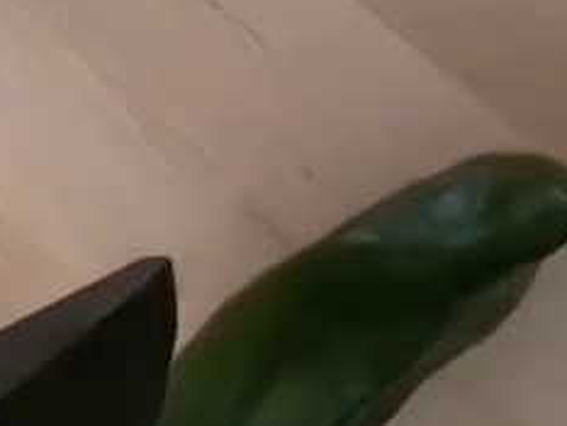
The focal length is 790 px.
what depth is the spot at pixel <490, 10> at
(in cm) 12.5 cm
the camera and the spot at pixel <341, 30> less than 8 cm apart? no
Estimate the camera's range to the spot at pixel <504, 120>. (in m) 0.130 m
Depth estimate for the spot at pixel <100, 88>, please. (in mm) 165 mm
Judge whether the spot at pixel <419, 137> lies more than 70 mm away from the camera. yes
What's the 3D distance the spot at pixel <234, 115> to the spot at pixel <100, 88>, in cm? 3.1 cm
